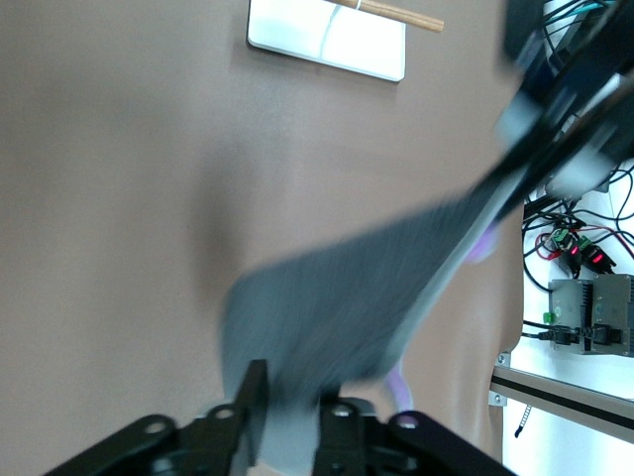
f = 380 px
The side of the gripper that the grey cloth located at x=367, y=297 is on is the right.
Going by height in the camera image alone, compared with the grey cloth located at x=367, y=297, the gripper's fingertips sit lower.
